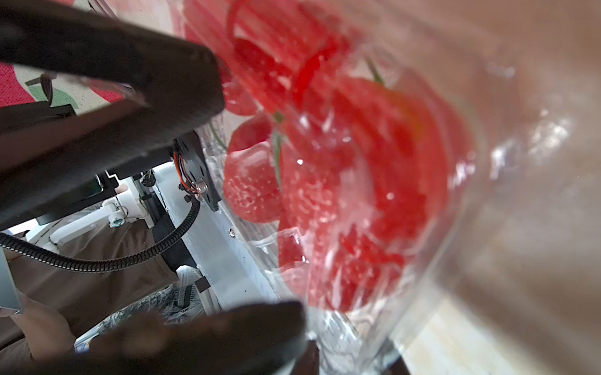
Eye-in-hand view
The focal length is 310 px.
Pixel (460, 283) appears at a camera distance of 8.6 cm.
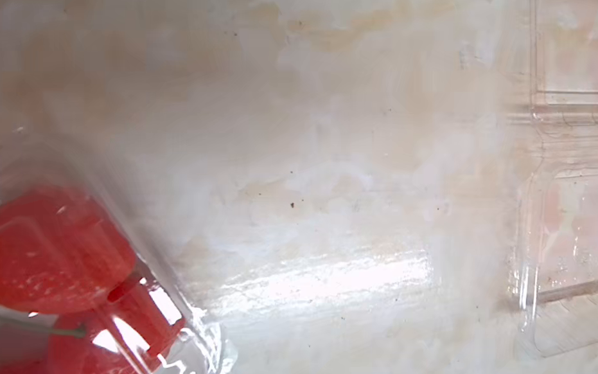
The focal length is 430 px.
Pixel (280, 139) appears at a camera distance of 19.2 cm.
